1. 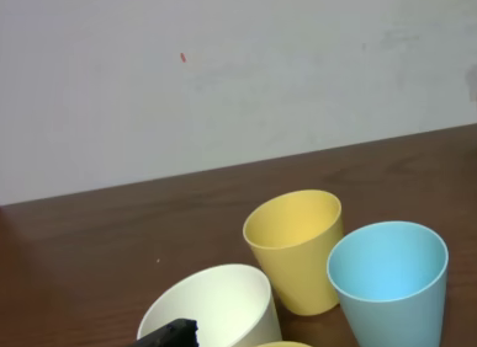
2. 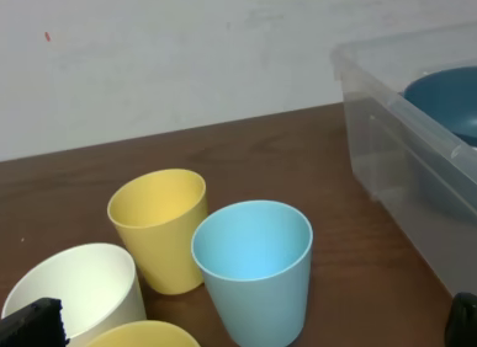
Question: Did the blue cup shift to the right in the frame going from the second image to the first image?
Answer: Yes.

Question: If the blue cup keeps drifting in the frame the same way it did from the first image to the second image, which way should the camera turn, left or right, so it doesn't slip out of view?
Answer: Left.

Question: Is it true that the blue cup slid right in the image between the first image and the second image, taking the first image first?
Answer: No.

